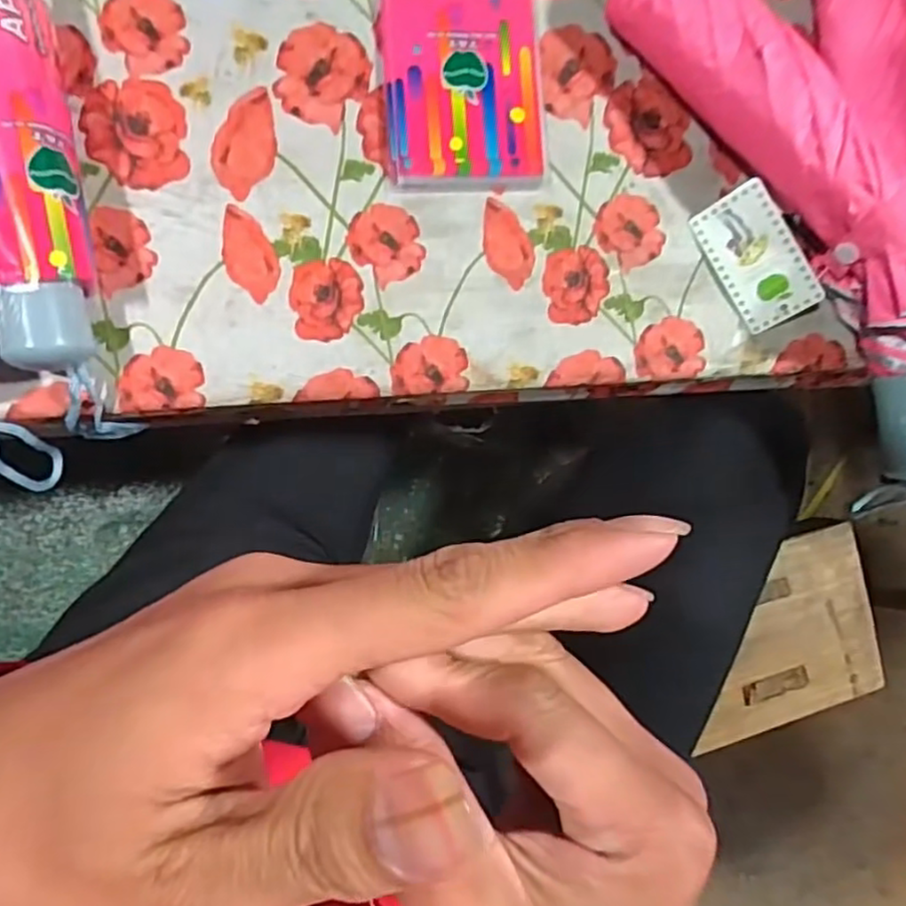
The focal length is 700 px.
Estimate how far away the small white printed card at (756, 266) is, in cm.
37.8
